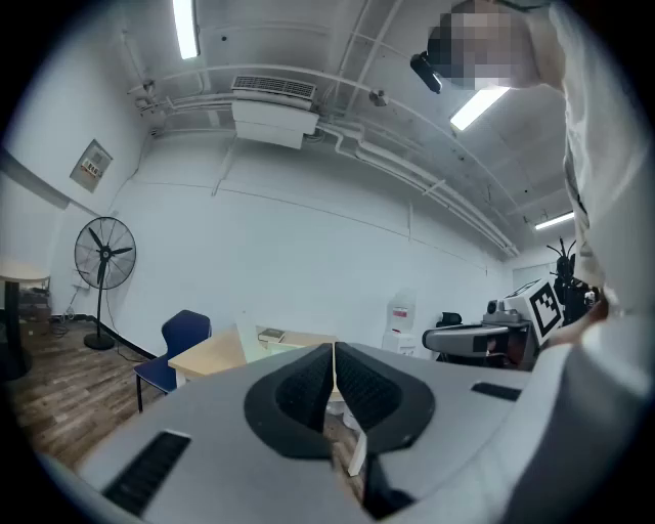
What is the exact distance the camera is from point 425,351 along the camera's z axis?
5.891 feet

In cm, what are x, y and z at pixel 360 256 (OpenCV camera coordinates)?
(37.4, -8.6, 180.4)

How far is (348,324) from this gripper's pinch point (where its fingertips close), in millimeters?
1635

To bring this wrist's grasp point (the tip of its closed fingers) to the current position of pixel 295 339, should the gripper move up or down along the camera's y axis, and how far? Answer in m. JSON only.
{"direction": "down", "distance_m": 0.585}

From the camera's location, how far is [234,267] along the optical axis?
142.3cm

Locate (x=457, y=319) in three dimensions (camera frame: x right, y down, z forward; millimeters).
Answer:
(1855, 812, 1770)

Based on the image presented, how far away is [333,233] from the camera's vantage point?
5.809ft

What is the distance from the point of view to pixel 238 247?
1470 mm

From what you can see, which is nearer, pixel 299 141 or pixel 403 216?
pixel 299 141

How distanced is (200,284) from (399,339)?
2126 mm

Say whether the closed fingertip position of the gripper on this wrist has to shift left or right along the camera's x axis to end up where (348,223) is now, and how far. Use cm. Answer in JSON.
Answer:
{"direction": "right", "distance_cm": 22.9}

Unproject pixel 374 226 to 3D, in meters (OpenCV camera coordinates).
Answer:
(0.585, -0.483, 1.938)

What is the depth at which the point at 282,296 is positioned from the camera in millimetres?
1499

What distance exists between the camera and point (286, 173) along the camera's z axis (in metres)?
1.782

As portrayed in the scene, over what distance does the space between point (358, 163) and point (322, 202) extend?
1.013 metres

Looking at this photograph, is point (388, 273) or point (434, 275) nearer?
point (388, 273)

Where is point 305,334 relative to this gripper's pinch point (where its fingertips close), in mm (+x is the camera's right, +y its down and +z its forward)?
(-242, 643, 1322)

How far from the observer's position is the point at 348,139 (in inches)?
62.28

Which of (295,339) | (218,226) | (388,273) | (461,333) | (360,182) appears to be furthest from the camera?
(360,182)

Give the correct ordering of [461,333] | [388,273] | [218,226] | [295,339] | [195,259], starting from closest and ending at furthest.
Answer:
[461,333] < [295,339] < [195,259] < [218,226] < [388,273]

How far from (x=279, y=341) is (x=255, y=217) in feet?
4.238

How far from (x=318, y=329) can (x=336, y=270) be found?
651mm

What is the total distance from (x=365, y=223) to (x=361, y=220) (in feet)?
0.217

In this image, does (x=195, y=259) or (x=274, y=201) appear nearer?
(x=195, y=259)

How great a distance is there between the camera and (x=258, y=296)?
56.48 inches

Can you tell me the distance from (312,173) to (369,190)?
84.0 centimetres

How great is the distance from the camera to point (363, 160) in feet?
5.283
